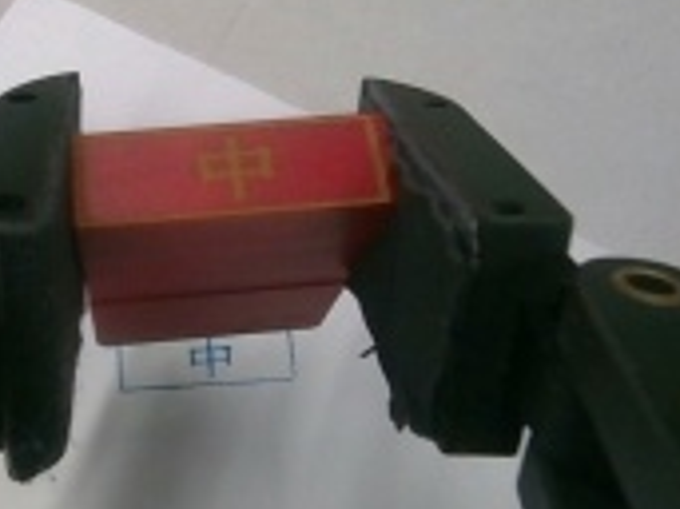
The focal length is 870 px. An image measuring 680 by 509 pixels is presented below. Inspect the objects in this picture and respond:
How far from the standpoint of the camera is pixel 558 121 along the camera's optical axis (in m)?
0.184

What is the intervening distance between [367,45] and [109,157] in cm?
9.5

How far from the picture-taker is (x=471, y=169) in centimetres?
9.5

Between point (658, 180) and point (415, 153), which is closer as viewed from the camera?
point (415, 153)

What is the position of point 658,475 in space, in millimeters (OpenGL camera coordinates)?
(22, -16, -68)

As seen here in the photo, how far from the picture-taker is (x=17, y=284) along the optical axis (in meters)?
0.077

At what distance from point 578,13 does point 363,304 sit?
11.2 cm

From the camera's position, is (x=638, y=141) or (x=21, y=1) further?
(x=638, y=141)

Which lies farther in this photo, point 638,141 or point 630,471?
point 638,141

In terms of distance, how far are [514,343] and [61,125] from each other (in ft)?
0.177

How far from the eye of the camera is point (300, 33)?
176 mm

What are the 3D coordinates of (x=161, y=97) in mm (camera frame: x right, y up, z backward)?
(-34, 30, -163)

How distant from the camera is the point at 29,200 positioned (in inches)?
3.12

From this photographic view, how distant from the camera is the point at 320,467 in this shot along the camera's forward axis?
0.144 m

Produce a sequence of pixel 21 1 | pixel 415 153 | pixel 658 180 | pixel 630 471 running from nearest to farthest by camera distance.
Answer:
pixel 630 471 → pixel 415 153 → pixel 21 1 → pixel 658 180

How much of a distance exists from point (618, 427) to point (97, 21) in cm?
13.0

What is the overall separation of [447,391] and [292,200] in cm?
2.6

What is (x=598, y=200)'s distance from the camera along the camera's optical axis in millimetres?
178

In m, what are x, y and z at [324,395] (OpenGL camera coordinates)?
(-0.003, -0.024, -0.149)

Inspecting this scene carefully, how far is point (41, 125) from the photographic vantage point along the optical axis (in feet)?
0.306

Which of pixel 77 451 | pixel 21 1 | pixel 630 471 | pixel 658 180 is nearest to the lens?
pixel 630 471

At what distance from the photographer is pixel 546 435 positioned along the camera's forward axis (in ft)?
0.288
